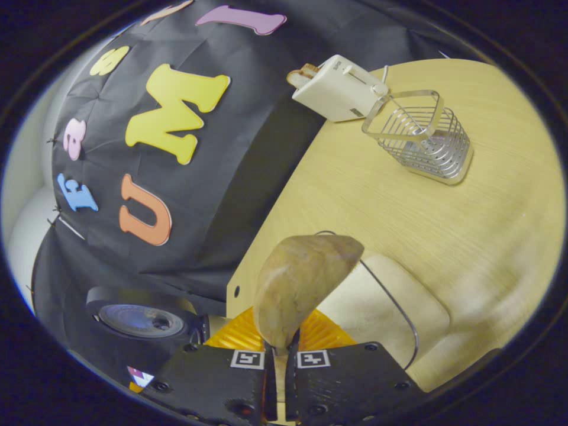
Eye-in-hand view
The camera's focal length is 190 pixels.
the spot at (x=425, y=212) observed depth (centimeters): 22
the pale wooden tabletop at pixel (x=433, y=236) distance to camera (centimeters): 19
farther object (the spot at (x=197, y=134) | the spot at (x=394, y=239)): spot at (x=197, y=134)
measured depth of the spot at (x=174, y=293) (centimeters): 84
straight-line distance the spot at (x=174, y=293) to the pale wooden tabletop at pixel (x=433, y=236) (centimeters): 111
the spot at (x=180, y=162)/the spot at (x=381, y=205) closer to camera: spot at (x=381, y=205)
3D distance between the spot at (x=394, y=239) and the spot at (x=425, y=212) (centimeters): 6
